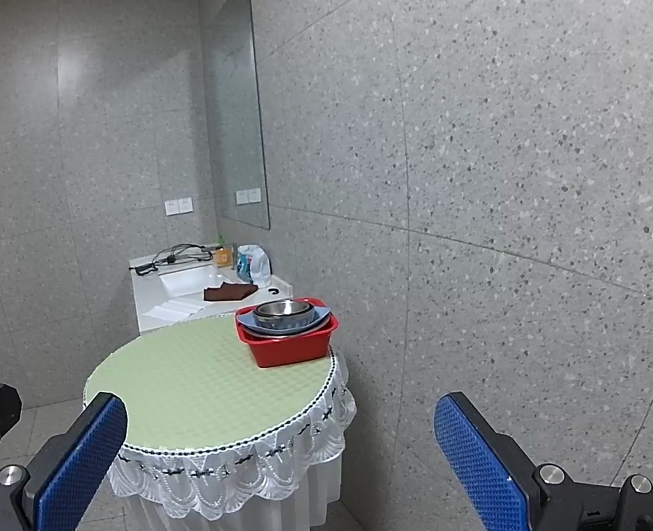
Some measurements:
What's the distance from my viewpoint to the spot at (460, 215) (inches)?
=> About 26.6 in
how far away is the spot at (145, 153) from the camera in this shot
(Unit: inches)
=> About 79.6 in
I want to know how far the spot at (200, 312) is from the camera. (Unit: inches)
=> About 52.7 in
Tell which is farther away: the spot at (551, 144) or the spot at (475, 142).
=> The spot at (475, 142)
I'm wondering how far the spot at (475, 142) is from the spot at (72, 233). (Unit: inches)
=> About 86.8 in
